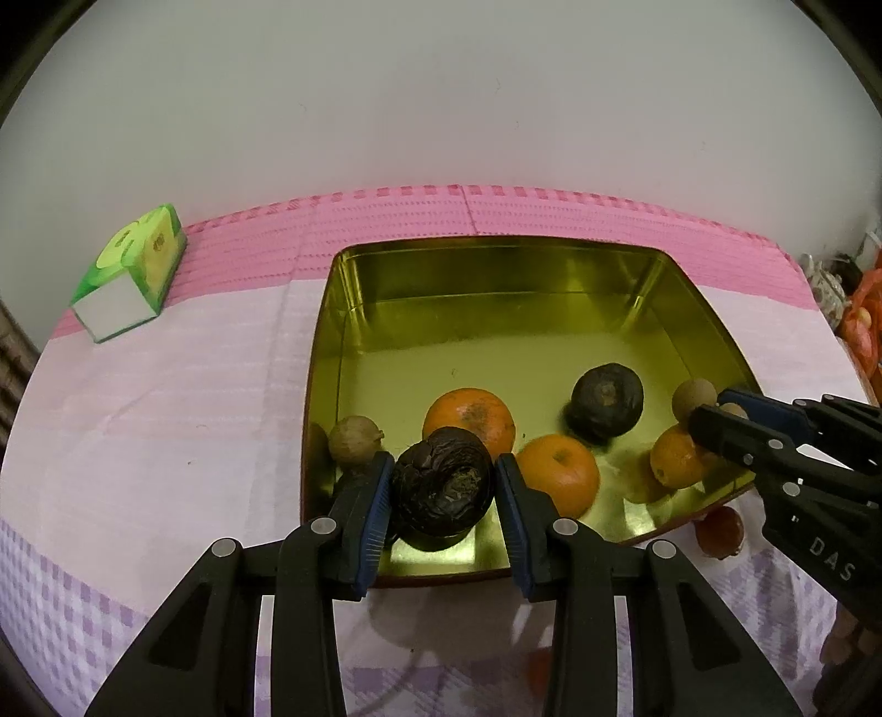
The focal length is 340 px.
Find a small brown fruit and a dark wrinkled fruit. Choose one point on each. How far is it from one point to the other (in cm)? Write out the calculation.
Small brown fruit: at (355, 438), depth ≈ 14.2 cm
Dark wrinkled fruit: at (441, 485), depth ≈ 10.2 cm
Offset across the image ≈ 3.8 cm
Depth offset = 14.2 - 10.2 = 4.0 cm
Straight-line distance = √(offset across the image² + depth offset²) = √(3.8² + 4.0²) = 5.5 cm
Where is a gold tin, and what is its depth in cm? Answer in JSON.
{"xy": [649, 276], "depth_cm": 21.6}
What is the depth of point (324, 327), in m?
0.152
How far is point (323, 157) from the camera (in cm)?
29.3
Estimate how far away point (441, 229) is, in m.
0.283
